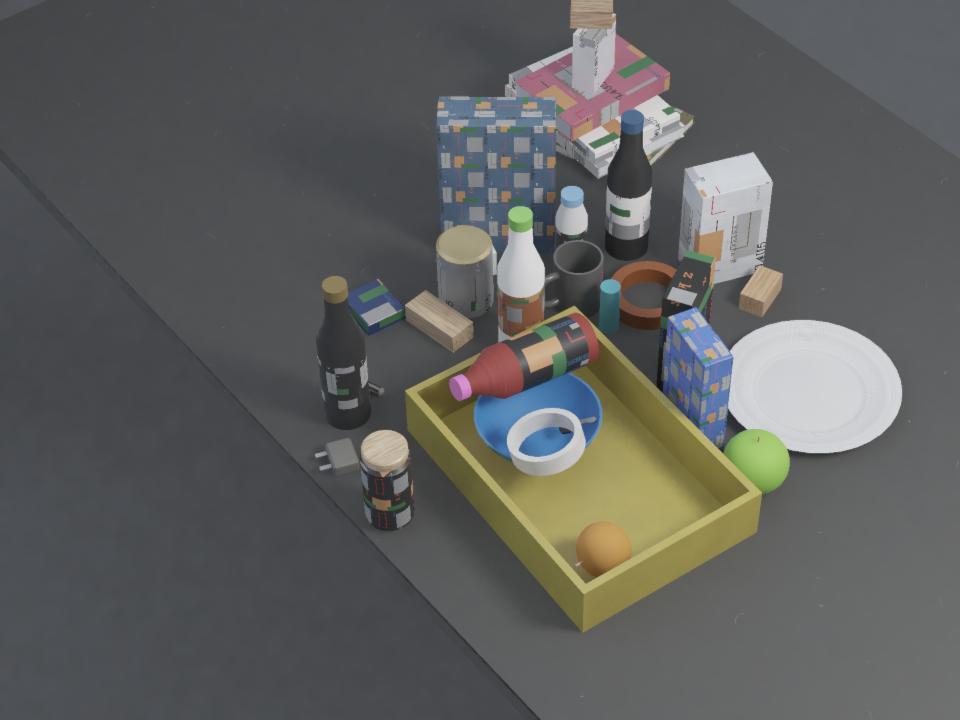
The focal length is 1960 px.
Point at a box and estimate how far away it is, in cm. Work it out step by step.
Location: (497, 164)
Opposite edges: (439, 175), (554, 175)
Size in the image = 554 - 439 = 115 px
True size ≈ 15.3 cm
Depth = focal length · true size / size in the image = 1960 · 15.3 / 115 = 260.8 cm
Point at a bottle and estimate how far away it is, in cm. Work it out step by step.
Location: (529, 359)
Opposite edges: (451, 391), (594, 333)
Size in the image = √((594 - 451)² + (391 - 333)²) = 154 px
True size ≈ 19.8 cm
Depth = focal length · true size / size in the image = 1960 · 19.8 / 154 = 252.0 cm
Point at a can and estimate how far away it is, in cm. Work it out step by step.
Location: (465, 270)
Opposite edges: (463, 225), (465, 316)
Size in the image = √((465 - 463)² + (316 - 225)²) = 91 px
True size ≈ 12.2 cm
Depth = focal length · true size / size in the image = 1960 · 12.2 / 91 = 262.8 cm
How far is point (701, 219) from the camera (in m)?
2.566
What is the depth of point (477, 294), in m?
2.595
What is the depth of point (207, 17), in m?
3.097
